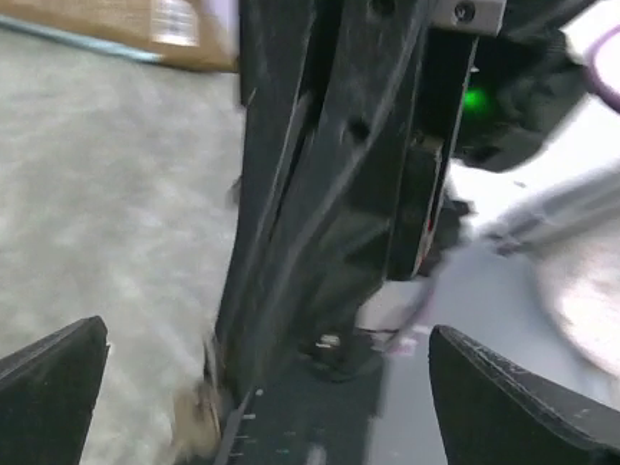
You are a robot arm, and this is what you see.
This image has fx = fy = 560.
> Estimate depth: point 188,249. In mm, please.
447 millimeters.
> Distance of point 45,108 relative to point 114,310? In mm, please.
171 millimeters.
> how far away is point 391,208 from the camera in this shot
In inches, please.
7.2 inches.
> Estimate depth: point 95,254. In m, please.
0.390 meters.
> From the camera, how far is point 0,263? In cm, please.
34.3 centimeters.
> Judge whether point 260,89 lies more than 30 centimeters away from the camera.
No.
